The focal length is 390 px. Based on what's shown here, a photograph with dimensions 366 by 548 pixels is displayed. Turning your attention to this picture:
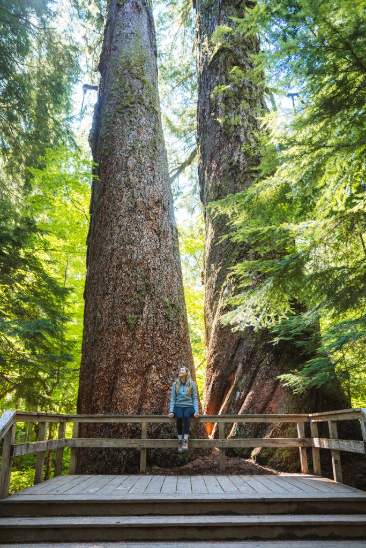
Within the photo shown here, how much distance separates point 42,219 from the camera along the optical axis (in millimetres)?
12969

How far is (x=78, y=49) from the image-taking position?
11.7 metres

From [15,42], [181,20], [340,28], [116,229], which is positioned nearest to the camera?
[340,28]

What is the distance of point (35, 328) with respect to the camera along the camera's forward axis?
7.30 m

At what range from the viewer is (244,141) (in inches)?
329

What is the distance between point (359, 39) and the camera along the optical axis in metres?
3.07

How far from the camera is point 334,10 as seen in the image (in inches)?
122

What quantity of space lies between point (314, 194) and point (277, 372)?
309 centimetres

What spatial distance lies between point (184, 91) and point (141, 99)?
7.36m

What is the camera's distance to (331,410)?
5773mm

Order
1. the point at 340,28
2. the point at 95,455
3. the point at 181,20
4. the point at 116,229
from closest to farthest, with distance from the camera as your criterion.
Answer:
the point at 340,28 → the point at 95,455 → the point at 116,229 → the point at 181,20

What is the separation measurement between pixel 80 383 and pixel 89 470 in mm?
1382

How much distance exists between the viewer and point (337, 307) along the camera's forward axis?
14.3 feet

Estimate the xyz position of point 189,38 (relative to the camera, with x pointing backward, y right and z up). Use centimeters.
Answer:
(-1431, 26, 864)

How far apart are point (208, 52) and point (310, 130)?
7283 millimetres

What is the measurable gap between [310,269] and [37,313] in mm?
6557

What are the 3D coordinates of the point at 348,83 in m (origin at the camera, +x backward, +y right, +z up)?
(-3.29, 1.39, 1.61)

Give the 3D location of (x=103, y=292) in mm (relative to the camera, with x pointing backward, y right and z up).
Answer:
(-6328, -1295, -300)

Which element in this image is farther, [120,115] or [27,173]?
[27,173]

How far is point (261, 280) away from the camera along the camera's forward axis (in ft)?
22.5

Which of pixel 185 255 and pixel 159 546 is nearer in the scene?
pixel 159 546

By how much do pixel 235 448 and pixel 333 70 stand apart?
17.1 feet

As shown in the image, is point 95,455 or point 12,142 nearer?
point 95,455
